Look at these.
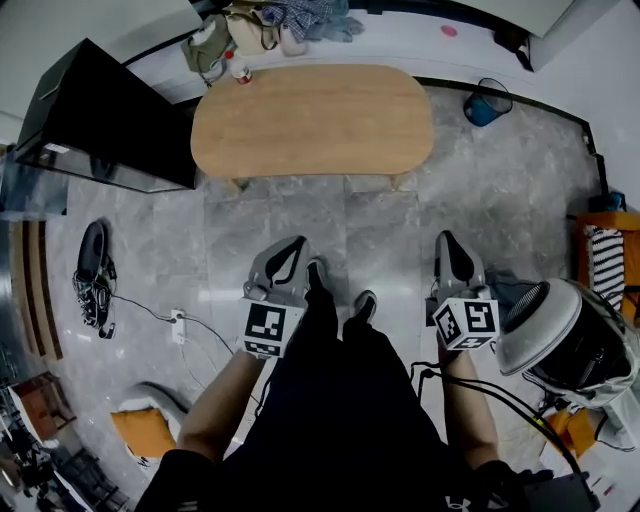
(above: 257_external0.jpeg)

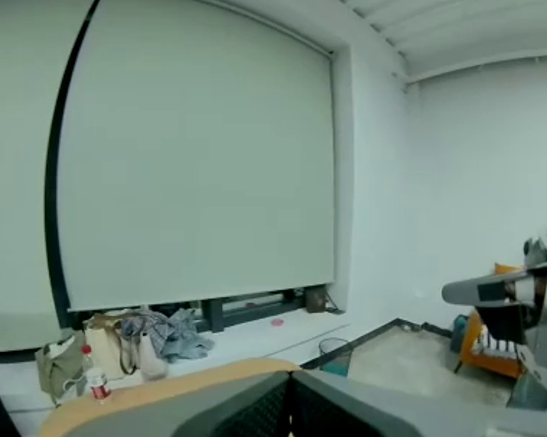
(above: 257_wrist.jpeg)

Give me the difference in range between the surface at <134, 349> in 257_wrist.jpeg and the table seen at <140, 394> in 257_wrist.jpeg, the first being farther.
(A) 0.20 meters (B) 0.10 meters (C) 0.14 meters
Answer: A
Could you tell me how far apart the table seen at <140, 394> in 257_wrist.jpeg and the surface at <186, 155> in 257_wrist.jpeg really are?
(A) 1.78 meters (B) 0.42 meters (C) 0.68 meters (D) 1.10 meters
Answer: D
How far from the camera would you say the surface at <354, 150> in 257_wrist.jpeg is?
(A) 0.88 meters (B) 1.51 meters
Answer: B
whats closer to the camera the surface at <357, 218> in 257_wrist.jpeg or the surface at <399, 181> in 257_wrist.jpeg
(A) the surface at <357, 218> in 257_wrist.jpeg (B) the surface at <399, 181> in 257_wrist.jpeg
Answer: A
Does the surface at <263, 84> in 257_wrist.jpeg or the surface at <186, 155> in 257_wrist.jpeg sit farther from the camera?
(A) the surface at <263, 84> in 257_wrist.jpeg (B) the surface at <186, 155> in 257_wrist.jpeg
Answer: A
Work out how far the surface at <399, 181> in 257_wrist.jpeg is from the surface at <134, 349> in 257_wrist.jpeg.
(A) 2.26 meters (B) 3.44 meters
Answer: A
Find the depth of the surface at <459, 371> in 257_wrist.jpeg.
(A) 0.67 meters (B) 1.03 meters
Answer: B
